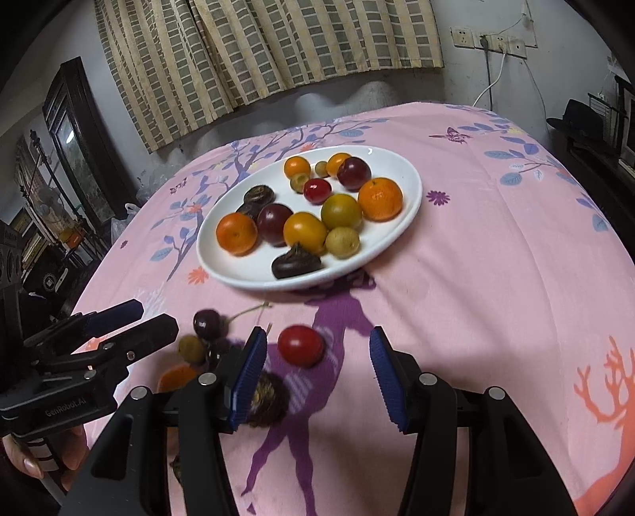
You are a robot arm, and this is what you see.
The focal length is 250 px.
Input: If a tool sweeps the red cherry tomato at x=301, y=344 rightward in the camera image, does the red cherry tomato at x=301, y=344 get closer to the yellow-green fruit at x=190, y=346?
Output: No.
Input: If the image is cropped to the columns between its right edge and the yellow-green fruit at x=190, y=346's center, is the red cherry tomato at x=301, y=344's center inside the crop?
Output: Yes.
